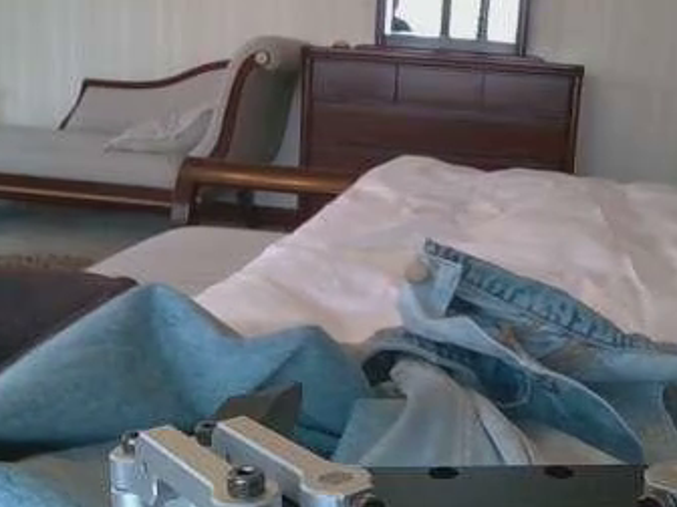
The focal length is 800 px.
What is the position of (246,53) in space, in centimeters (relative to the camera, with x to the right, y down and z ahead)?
(-34.6, -77.1, 308.3)

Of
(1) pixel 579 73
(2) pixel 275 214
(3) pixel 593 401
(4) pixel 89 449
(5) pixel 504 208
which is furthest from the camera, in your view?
(2) pixel 275 214

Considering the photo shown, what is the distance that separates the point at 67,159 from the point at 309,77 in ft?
3.346

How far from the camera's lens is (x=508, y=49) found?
3534 mm

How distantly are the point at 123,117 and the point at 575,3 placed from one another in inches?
85.00

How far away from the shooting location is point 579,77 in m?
3.080

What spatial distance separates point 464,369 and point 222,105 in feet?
8.990

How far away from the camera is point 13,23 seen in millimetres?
4009

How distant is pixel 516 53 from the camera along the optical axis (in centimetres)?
351.6

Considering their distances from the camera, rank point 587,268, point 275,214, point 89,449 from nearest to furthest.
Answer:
point 89,449 → point 587,268 → point 275,214

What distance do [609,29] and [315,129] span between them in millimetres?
1415

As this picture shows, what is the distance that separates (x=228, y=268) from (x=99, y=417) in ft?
3.810

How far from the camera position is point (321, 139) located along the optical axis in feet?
10.995

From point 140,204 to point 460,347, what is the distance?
115.85 inches

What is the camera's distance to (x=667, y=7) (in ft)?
11.056

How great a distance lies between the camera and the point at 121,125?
12.651 feet

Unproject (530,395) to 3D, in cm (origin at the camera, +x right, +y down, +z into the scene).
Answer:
(13.0, 9.6, 53.1)

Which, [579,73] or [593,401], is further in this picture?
[579,73]

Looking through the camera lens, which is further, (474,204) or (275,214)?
(275,214)

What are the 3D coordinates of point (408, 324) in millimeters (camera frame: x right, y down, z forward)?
(46, 46, 521)

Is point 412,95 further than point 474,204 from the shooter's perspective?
Yes

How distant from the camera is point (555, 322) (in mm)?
560

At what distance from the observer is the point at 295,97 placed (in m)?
3.636
